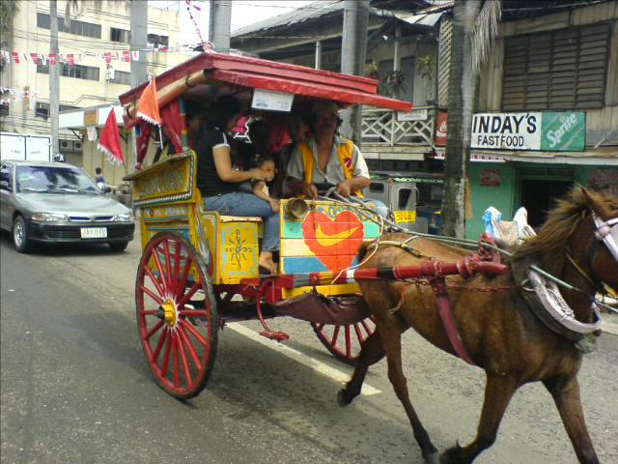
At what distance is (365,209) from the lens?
420 cm

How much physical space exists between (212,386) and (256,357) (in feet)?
2.42

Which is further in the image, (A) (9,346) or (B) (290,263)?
(A) (9,346)

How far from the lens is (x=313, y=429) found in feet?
12.5

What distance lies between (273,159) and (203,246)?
1114 mm

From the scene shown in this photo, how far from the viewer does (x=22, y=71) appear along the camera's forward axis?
1443 inches

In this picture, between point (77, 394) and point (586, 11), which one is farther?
point (586, 11)

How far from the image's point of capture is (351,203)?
4.26 metres

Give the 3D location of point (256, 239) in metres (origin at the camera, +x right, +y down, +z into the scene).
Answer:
(-0.38, 0.05, 4.18)

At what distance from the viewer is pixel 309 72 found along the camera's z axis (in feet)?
13.4

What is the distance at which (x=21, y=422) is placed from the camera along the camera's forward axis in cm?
390

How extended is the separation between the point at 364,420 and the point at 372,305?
0.86 metres

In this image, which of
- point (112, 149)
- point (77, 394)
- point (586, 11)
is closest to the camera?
point (77, 394)

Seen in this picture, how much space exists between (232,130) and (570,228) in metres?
2.97

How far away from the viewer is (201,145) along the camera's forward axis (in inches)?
170

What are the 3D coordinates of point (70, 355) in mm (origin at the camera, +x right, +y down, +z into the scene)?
(-2141, 1107, 5223)

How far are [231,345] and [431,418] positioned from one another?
2214 millimetres

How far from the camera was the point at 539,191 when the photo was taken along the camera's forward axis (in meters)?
13.7

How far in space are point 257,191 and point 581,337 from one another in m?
2.45

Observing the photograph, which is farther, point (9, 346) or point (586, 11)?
point (586, 11)

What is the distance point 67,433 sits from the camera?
3734mm

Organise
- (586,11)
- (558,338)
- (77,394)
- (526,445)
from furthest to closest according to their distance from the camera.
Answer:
(586,11) > (77,394) > (526,445) > (558,338)

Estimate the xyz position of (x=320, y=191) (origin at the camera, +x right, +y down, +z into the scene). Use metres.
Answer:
(0.09, -0.32, 4.57)
